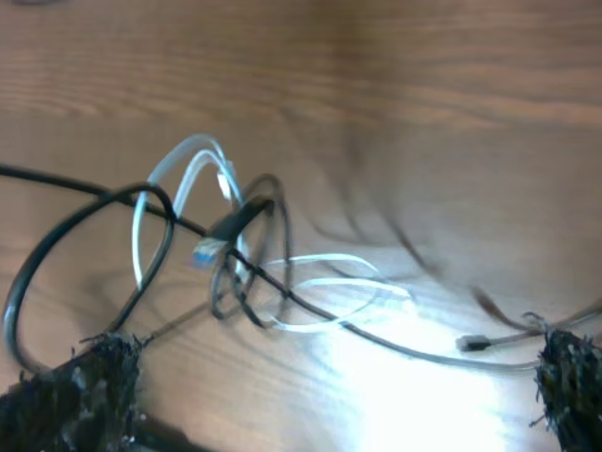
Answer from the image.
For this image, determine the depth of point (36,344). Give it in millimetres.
~609 mm
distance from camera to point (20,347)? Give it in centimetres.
~62.6 cm
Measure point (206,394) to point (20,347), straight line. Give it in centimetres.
~33.6 cm
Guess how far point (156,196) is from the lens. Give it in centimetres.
~48.3 cm
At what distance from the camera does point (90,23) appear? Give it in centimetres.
~50.4 cm
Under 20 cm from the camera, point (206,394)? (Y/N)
N
